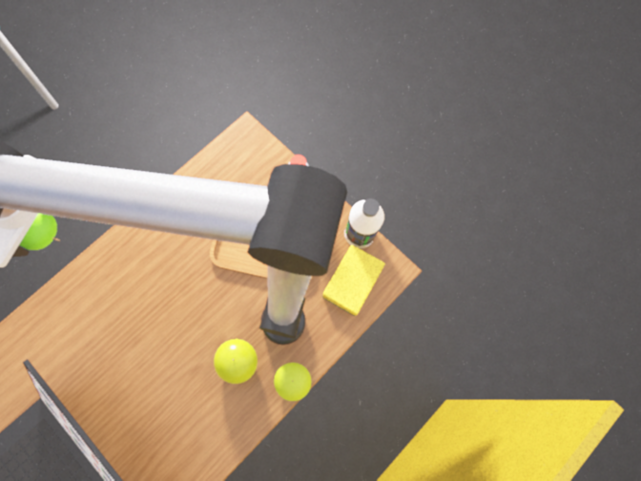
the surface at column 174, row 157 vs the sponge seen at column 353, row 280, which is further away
It's the surface at column 174, row 157.
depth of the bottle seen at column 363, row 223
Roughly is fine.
0.93 m.
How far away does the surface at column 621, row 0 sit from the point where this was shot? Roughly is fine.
2.29 m from the camera.
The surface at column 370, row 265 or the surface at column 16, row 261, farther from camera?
the surface at column 16, row 261
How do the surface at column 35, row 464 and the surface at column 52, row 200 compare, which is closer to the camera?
I'd say the surface at column 52, row 200.
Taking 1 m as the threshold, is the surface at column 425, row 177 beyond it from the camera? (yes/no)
Yes
